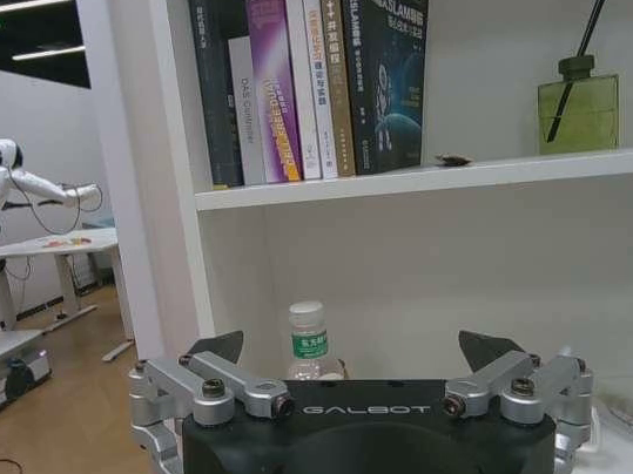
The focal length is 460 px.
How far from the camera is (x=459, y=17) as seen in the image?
0.608 metres

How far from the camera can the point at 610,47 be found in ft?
1.924

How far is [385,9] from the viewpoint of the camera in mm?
510

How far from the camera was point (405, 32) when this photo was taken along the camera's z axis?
55.5 centimetres

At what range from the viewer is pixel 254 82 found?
509 millimetres

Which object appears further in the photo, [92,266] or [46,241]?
[92,266]

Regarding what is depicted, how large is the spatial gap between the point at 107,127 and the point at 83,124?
4620mm

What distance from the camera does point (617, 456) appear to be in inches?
19.83

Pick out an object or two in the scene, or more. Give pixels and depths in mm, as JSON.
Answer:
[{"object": "books", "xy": [314, 65], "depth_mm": 482}, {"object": "green-capped bottle", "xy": [307, 338], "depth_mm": 511}]

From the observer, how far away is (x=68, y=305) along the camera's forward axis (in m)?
3.785

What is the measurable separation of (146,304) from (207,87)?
41.8 centimetres

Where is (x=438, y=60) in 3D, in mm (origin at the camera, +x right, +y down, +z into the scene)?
(167, -242, 623)

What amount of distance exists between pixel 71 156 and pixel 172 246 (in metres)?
4.440

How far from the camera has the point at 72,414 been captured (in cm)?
225.5

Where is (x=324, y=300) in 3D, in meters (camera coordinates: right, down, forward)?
(0.013, 0.099, 0.723)

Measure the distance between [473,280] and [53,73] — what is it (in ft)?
18.794

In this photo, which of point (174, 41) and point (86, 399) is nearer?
point (174, 41)

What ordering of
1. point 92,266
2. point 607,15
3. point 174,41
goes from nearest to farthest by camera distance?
1. point 174,41
2. point 607,15
3. point 92,266
